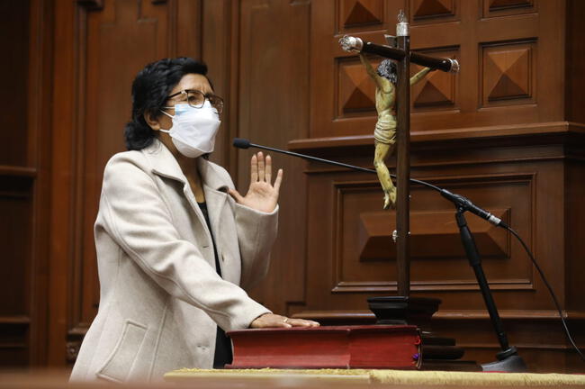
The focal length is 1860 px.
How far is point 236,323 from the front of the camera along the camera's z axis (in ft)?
12.8

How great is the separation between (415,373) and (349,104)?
166 inches

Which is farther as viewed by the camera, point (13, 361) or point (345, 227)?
point (13, 361)

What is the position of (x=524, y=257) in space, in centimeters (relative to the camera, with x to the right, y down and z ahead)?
(78, 21, 630)

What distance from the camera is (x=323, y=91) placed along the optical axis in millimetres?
7309

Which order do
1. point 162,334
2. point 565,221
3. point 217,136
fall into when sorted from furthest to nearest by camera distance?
point 217,136, point 565,221, point 162,334

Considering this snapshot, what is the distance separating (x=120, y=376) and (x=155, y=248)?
357 mm

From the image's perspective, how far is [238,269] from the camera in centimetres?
499

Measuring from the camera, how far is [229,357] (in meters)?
4.79

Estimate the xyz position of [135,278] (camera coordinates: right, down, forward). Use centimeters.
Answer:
(-39, 21, 466)

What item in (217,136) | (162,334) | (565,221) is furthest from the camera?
(217,136)

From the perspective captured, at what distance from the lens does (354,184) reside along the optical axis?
277 inches

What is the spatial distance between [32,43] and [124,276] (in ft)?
14.3

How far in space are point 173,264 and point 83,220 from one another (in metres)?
4.32

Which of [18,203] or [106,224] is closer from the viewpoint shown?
[106,224]

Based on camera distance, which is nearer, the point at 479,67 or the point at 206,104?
the point at 206,104

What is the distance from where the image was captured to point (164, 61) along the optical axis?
5.24 m

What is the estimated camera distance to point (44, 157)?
8.73 meters

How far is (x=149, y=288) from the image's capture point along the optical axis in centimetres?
466

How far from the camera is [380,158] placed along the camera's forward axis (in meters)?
5.05

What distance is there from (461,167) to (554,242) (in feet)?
1.88

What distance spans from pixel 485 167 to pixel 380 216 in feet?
1.73

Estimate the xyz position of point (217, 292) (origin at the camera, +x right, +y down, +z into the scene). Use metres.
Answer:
(-0.16, 0.21, 4.05)
